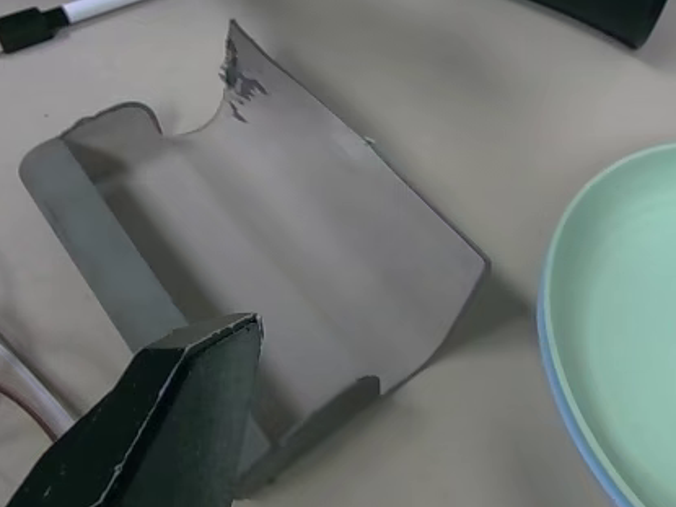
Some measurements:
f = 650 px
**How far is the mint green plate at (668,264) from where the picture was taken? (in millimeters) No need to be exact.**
228

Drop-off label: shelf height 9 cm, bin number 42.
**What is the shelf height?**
The shelf height is 9 cm.

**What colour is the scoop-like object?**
Grey

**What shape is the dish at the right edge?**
It is round.

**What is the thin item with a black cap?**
A marker pen

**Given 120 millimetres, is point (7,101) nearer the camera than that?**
no

